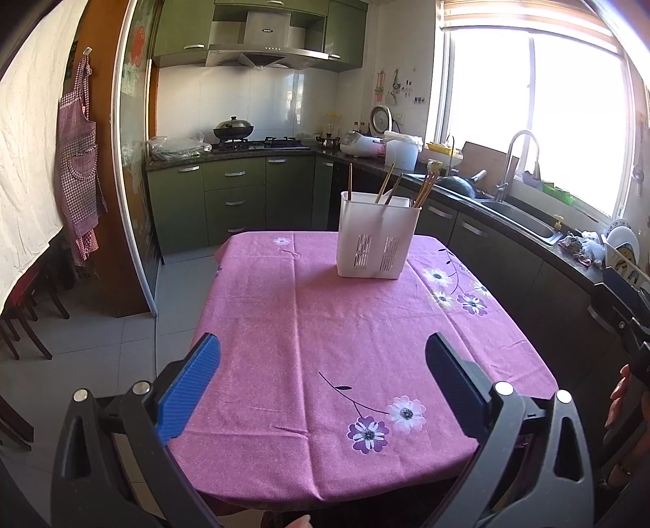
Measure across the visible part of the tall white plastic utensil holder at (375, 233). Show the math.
Actual size ~ 14.0 cm
Opposite edges: (338, 232), (412, 238)
Apparent size = sqrt((412 - 338)**2 + (238 - 232)**2) = 74 px
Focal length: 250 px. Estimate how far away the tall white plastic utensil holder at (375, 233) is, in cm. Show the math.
Depth = focal length * actual size / apparent size = 250 * 14.0 / 74 = 47.3 cm
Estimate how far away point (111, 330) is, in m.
1.074
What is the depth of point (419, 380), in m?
0.298
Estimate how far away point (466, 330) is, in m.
0.383
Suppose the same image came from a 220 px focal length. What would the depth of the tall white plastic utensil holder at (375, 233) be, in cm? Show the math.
Depth = focal length * actual size / apparent size = 220 * 14.0 / 74 = 41.6 cm
